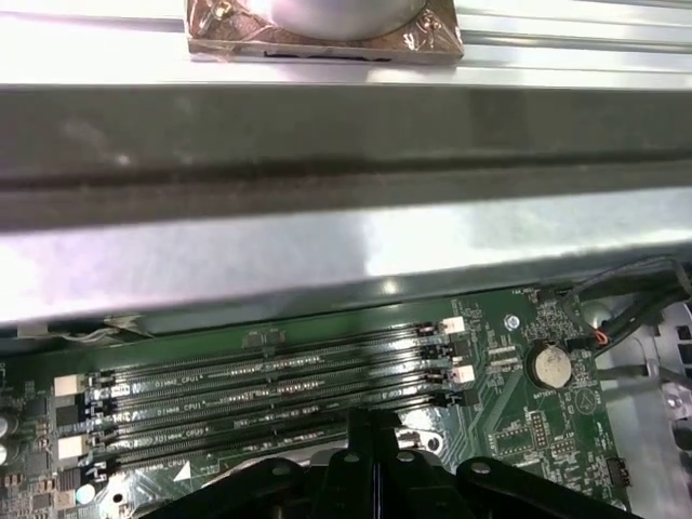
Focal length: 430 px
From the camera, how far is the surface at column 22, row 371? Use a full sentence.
From the viewpoint of this photo, the surface at column 22, row 371 is 157 mm away.

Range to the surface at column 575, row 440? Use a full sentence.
From where the picture was taken, the surface at column 575, row 440 is about 205 mm away.

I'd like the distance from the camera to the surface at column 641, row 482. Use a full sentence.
The range from the camera to the surface at column 641, row 482 is 224 mm.

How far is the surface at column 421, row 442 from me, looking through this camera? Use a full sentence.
Seen from the camera, the surface at column 421, row 442 lies at a depth of 183 mm.

